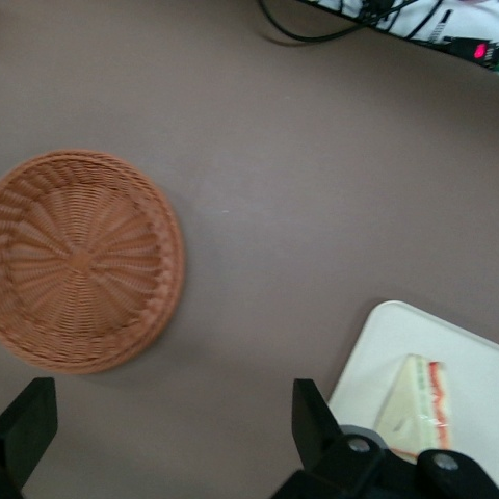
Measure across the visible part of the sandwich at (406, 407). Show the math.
Real span ≈ 8.7 cm
Edge pixels: (380, 410), (446, 404)
Span in the image = √((446 − 380)² + (410 − 404)²) = 66 px
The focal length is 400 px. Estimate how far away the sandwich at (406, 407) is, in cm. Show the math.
Depth = focal length × real span ÷ span in the image = 400 × 8.7 ÷ 66 = 52.7 cm
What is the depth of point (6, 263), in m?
0.569
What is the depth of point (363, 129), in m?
0.560
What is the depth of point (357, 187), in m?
0.560
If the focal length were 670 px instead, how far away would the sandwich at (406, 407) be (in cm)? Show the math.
Depth = focal length × real span ÷ span in the image = 670 × 8.7 ÷ 66 = 88.3 cm
